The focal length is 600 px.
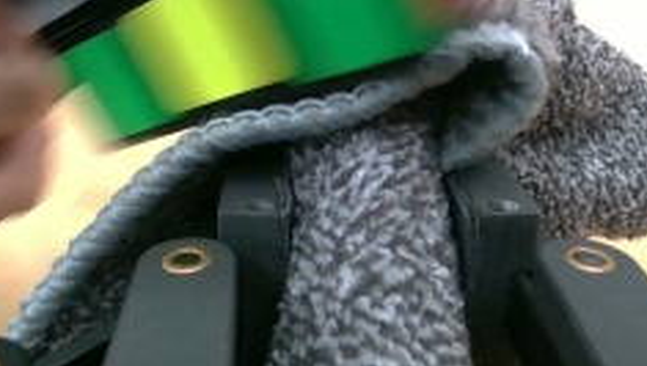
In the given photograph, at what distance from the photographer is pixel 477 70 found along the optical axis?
3.31 inches

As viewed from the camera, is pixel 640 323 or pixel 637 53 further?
pixel 637 53

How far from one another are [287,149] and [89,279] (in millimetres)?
34

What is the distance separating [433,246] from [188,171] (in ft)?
0.12

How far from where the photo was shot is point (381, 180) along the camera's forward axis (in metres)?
0.08

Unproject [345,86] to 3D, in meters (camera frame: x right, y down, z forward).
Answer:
(0.003, -0.013, 0.079)

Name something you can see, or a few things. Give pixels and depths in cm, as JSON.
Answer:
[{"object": "cloth", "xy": [370, 348], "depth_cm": 6.4}]

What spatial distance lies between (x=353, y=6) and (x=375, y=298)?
0.04 metres

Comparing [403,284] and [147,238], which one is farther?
[147,238]

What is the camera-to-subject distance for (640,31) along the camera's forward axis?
380 mm

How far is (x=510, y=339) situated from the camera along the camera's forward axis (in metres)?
0.08

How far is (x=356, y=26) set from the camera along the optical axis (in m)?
0.08

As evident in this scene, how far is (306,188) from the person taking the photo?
81 mm

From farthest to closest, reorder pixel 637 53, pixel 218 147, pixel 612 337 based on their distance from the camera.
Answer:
pixel 637 53, pixel 218 147, pixel 612 337

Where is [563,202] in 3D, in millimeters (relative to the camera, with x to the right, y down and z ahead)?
(48, 4, 122)

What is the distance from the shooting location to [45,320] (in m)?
0.09

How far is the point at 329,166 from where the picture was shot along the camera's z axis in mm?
80

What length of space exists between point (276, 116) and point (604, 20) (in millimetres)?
386
